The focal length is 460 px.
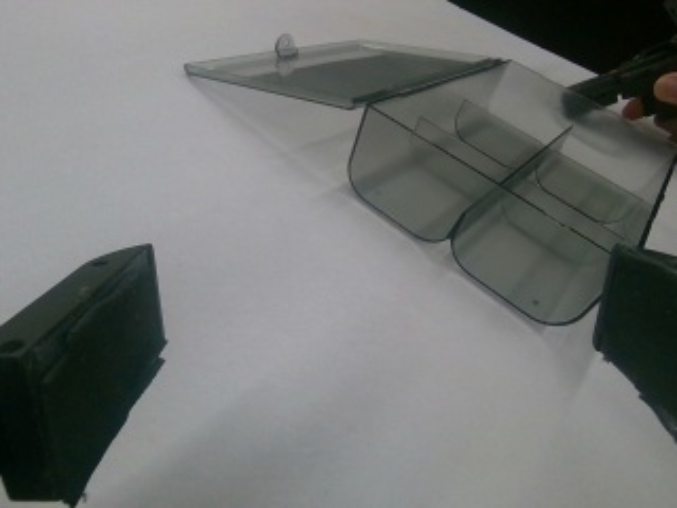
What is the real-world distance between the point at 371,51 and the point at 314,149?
185 mm

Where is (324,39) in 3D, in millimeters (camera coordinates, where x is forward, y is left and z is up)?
(393, 12, 185)

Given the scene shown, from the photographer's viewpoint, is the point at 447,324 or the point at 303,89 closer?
the point at 447,324

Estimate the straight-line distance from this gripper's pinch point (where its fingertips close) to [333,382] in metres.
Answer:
0.05

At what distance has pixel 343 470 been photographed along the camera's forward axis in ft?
0.41

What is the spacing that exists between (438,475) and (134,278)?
104mm

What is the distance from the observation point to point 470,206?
0.19m

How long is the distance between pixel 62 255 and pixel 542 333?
185 mm

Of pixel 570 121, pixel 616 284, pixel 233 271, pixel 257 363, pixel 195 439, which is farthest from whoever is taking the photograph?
pixel 570 121

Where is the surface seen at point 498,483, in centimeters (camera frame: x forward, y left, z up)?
(13.6, -4.7, -6.8)

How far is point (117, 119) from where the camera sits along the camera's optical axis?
0.723 ft

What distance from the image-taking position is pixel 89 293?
0.07 metres

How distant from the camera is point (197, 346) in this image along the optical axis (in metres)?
0.14

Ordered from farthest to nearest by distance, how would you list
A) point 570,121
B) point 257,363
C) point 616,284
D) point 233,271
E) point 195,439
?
1. point 570,121
2. point 233,271
3. point 257,363
4. point 195,439
5. point 616,284

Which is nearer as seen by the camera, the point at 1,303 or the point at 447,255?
the point at 1,303

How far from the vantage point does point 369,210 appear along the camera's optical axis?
0.22 metres

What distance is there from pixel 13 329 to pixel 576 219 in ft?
0.90

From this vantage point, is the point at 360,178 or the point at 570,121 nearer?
the point at 360,178

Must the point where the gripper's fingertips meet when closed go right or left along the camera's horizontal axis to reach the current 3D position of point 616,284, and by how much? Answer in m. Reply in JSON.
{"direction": "right", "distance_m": 0.037}

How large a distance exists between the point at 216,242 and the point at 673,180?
0.37 metres

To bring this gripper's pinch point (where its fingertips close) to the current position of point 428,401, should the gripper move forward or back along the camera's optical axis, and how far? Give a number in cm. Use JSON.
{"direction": "forward", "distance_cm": 3.8}

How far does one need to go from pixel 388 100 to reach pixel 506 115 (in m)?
0.16

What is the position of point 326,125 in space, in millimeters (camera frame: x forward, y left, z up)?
(276, 7, 77)

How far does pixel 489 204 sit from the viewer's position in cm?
18.4

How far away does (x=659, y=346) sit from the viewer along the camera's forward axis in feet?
0.22

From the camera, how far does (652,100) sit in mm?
390

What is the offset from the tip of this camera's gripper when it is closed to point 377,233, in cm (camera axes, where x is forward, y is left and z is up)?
(9.7, -1.0, 1.6)
